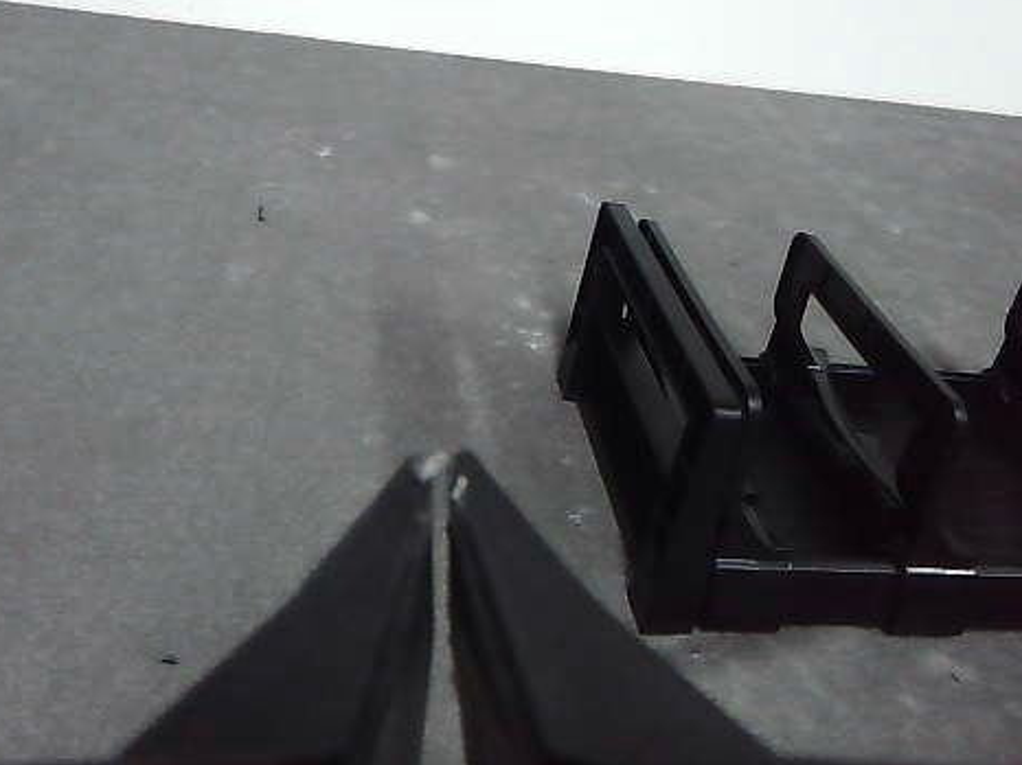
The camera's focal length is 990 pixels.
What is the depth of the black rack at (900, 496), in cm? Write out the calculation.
Real size: about 10.6 cm
Opposite edges: (843, 270), (843, 621)
Size in pixels = 621 - 270 = 351 px
Depth = focal length * real size / size in pixels = 990 * 10.6 / 351 = 29.9 cm
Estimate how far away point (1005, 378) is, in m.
0.385
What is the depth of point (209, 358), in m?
0.363
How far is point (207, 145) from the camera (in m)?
0.527
